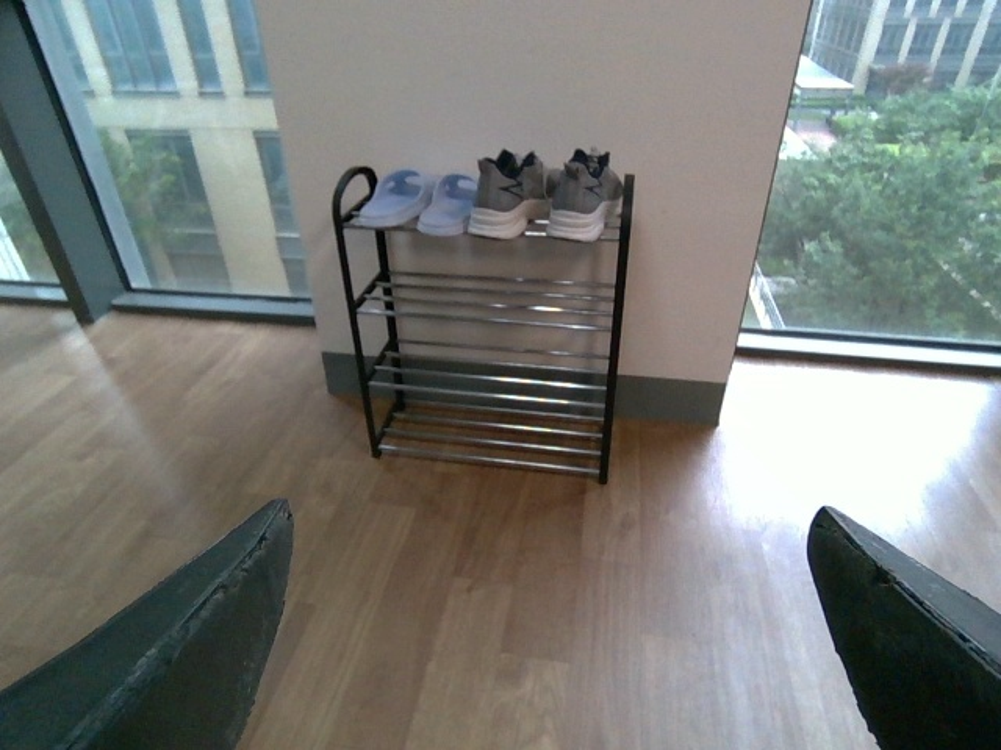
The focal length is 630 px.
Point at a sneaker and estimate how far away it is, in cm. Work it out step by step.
Position in the image: (512, 188)
Edge pixels: (504, 238), (517, 159)
Span in the image = √((517 - 504)² + (238 - 159)²) = 80 px
Physical span ≈ 12.5 cm
Depth = focal length × physical span / span in the image = 630 × 12.5 / 80 = 98.4 cm
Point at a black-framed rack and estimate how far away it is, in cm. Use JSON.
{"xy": [523, 422], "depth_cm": 140.5}
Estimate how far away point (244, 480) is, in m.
1.28
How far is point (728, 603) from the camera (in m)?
1.01
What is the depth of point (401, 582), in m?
1.06
